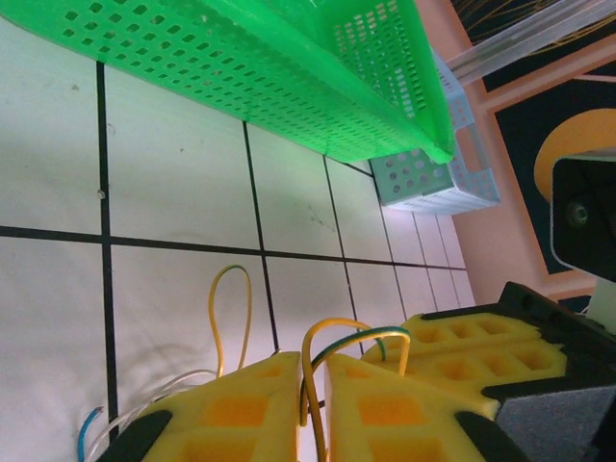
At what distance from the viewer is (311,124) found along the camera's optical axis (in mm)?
261

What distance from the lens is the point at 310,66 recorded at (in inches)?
6.28

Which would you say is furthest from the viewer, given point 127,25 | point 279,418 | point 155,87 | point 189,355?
point 155,87

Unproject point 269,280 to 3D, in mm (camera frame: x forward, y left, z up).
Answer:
(241, 24, -30)

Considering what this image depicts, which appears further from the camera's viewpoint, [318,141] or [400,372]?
[318,141]

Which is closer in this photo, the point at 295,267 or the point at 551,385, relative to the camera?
the point at 551,385

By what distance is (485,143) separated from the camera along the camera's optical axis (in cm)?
70.6

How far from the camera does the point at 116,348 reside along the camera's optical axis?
0.513 feet

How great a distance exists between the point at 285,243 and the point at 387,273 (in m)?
0.156

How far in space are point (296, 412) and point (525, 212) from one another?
0.705 meters

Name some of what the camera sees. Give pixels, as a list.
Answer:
- yellow-green wire (356, 332)

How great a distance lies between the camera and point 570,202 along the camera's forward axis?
13.5 centimetres

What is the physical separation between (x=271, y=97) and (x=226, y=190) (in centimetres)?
6.1

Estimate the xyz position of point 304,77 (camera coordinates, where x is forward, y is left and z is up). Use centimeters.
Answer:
(19.5, 0.1, 8.0)

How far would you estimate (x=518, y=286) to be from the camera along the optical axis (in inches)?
6.69

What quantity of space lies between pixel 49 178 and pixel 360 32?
35.1 cm

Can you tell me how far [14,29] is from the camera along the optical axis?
16.0 centimetres

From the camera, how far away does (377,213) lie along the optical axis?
408 mm
